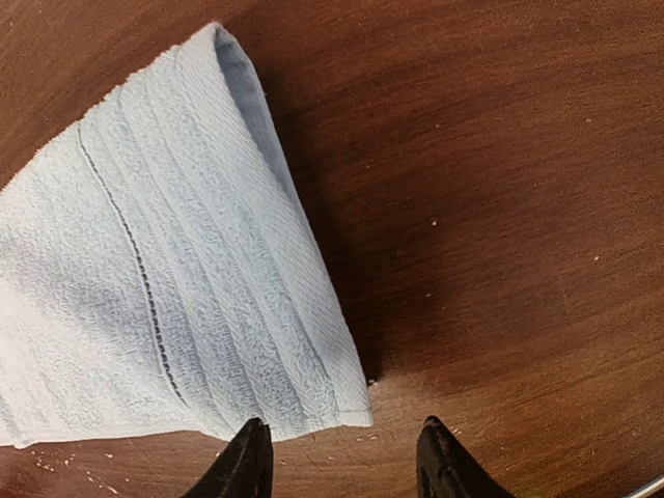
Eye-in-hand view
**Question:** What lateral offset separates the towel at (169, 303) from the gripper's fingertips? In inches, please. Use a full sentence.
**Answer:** The TCP must translate sideways to align with the towel at (169, 303), by 2.5 in left.

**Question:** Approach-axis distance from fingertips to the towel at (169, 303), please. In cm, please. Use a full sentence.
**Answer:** The remaining forward travel before the fingers are even with the towel at (169, 303) is 4.0 cm.

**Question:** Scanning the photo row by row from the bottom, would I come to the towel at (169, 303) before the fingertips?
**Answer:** No.

